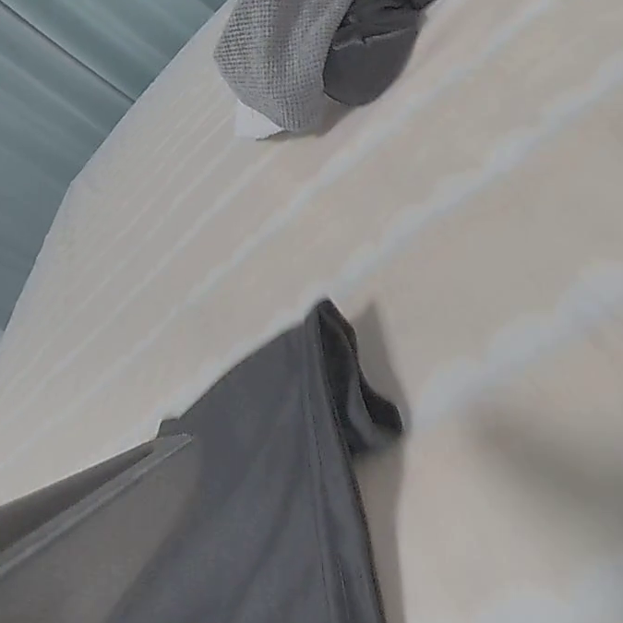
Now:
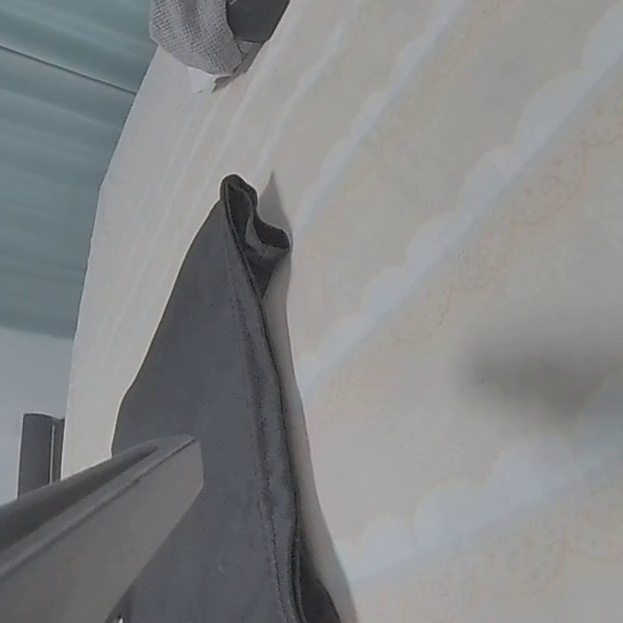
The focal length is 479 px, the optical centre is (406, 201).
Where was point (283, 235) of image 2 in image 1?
[398, 414]
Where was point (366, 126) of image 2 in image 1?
[593, 309]
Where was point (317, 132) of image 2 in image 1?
[476, 277]
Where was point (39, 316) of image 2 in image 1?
out of view
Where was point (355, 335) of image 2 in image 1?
out of view
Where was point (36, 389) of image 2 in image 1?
out of view
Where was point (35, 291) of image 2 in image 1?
out of view
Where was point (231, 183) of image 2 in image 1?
[321, 310]
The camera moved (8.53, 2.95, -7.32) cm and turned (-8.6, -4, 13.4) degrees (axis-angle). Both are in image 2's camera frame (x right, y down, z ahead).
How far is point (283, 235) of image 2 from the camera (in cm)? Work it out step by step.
Same point in image 1: (398, 414)
Lens distortion: too large to triangulate
Depth by eye ≈ 24.0 cm
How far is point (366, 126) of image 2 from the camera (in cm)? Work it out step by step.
Same point in image 1: (593, 309)
Lens distortion: too large to triangulate
Depth by eye ≈ 20.6 cm
